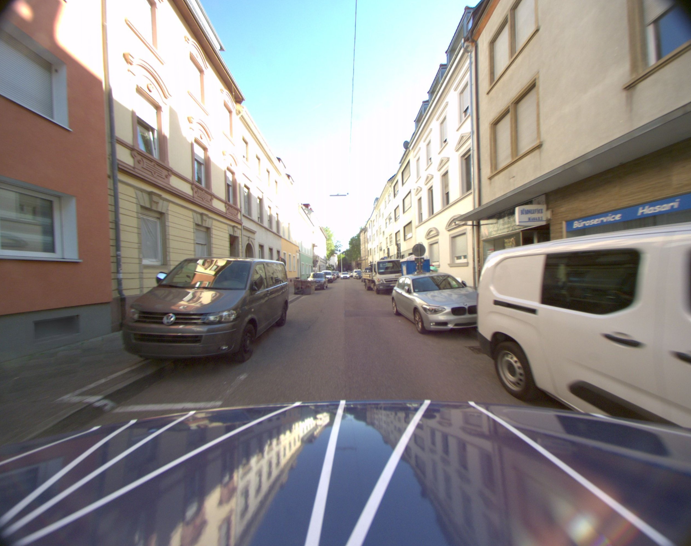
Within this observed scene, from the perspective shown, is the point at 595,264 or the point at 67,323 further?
the point at 67,323

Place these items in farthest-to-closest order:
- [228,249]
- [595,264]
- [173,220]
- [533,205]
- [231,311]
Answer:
[228,249] → [173,220] → [533,205] → [231,311] → [595,264]

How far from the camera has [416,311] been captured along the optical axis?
19.6 ft

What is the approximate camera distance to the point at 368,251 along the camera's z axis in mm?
61679

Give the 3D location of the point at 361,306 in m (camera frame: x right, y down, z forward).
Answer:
(0.71, 1.59, 11.88)

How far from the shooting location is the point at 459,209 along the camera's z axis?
43.5 feet

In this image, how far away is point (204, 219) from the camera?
1037 cm

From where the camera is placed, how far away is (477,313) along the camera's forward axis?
3.52 metres

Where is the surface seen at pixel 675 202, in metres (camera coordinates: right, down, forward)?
(5.86, -1.25, 4.54)

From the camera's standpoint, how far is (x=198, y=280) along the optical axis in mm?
5714

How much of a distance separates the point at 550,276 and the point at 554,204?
648 centimetres

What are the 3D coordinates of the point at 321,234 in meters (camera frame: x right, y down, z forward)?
(-6.29, -9.63, 63.13)

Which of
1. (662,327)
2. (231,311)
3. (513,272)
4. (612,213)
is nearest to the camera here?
(662,327)

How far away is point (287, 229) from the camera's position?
26.0 metres

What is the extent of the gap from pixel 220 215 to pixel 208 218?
35.8 inches

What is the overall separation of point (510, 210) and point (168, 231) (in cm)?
1180

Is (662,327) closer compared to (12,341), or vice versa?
(662,327)

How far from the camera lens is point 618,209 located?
17.9 ft

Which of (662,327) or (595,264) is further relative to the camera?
(595,264)

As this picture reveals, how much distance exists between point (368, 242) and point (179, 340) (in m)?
60.2

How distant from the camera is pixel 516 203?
7903mm

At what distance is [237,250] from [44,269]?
30.0 ft

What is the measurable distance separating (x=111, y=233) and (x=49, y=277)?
1.74 meters
